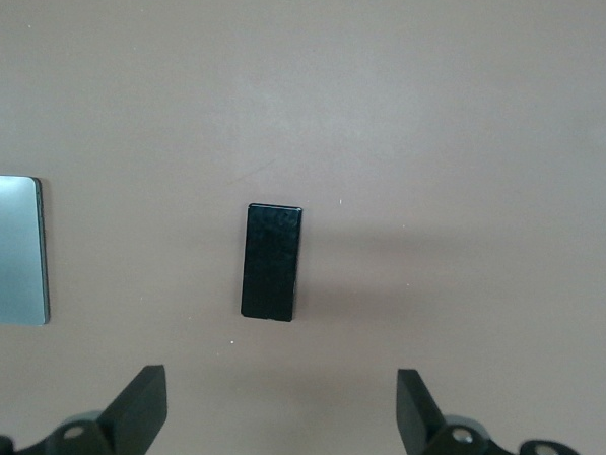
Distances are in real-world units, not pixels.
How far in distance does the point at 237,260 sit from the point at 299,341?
145 mm

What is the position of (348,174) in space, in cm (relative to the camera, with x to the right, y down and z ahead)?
(6.0, -7.0, 51.7)

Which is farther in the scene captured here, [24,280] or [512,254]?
[24,280]

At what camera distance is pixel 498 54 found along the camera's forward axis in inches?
19.03

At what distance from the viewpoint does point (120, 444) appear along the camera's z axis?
116 millimetres

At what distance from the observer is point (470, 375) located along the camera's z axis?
21.37 inches

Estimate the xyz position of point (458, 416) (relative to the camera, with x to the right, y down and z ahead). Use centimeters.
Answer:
(22.0, 26.8, 54.3)

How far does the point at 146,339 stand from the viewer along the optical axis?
1.863 feet

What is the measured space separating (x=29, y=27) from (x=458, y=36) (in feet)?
1.803

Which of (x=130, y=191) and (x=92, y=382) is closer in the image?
(x=130, y=191)

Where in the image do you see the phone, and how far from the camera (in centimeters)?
(271, 261), 53.0 centimeters

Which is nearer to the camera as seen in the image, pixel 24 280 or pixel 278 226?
pixel 278 226

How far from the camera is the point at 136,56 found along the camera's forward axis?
514mm

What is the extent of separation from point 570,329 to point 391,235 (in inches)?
11.08

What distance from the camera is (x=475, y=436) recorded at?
0.327 ft

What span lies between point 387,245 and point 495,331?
0.195 meters

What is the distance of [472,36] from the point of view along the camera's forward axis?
48.3 cm

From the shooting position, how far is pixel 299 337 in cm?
55.3
